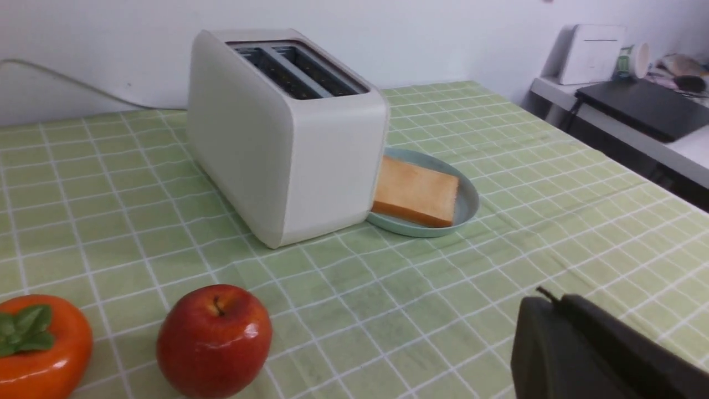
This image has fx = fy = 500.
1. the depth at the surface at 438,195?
about 619 millimeters
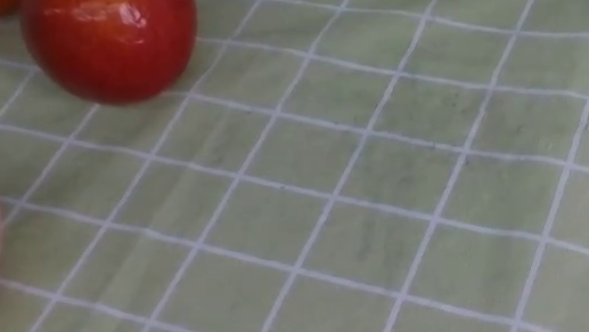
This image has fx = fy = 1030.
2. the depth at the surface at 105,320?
about 447 millimeters
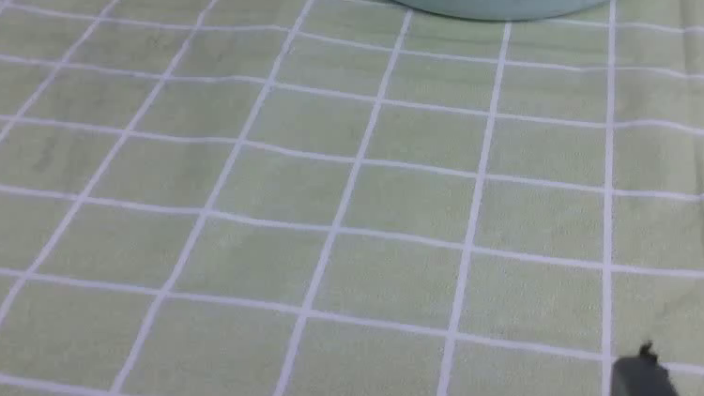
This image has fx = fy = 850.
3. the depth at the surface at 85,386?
about 262 millimeters
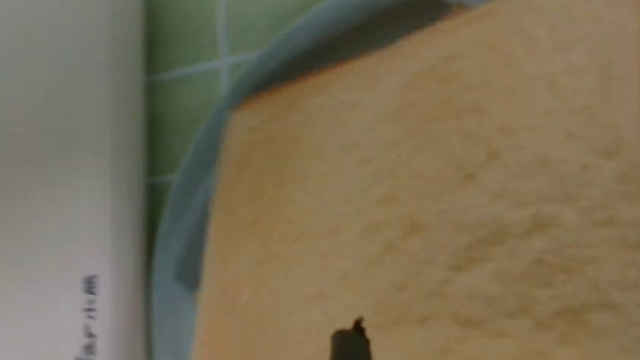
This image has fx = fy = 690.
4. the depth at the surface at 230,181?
about 232 millimeters
